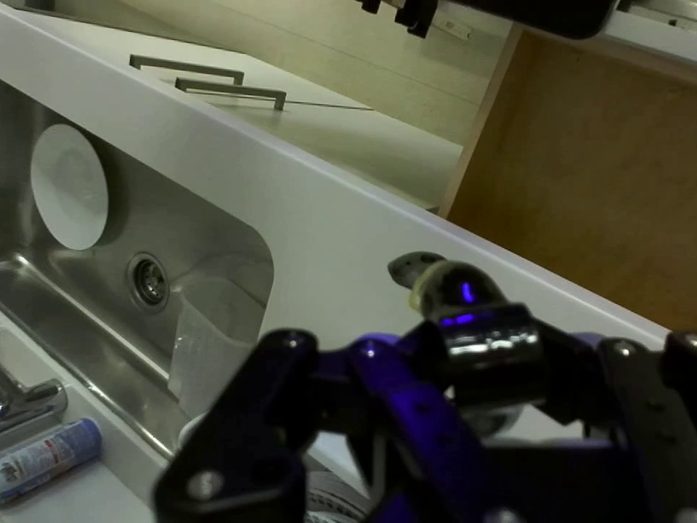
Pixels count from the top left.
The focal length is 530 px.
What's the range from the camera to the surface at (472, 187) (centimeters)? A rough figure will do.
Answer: 58 cm
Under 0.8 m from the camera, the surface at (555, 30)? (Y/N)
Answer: Y
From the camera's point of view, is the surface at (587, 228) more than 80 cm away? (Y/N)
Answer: N
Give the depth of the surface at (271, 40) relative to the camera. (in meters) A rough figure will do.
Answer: 1.66 m
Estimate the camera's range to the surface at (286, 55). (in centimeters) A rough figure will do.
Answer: 165 cm
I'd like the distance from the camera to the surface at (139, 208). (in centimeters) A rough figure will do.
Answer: 96 cm
